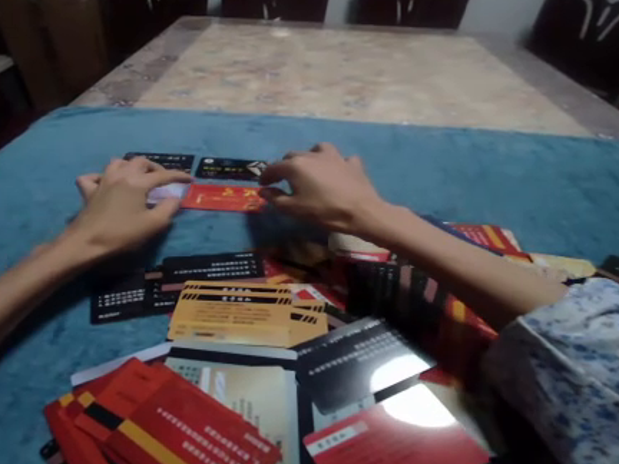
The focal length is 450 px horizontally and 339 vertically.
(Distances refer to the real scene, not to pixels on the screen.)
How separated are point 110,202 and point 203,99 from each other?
0.452m

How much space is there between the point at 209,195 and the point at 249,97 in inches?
13.79

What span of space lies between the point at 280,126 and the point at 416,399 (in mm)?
476

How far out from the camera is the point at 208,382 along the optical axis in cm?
30.2

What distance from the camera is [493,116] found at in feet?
2.462

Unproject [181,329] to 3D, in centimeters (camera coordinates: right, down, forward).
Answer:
(-9.5, 9.2, 33.4)

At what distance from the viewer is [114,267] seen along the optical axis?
37.8 centimetres

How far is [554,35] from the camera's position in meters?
1.635

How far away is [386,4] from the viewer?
155.3cm

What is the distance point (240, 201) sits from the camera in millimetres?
472

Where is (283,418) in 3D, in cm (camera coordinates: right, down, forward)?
(-1.8, 14.2, 29.1)

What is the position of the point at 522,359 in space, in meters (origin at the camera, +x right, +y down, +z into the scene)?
(0.106, 0.084, 0.265)

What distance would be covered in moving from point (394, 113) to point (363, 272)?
1.458 feet

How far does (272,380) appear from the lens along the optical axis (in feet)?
1.009

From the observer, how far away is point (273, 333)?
334 millimetres

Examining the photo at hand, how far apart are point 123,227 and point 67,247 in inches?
1.66

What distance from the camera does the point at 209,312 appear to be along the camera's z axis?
1.132 ft
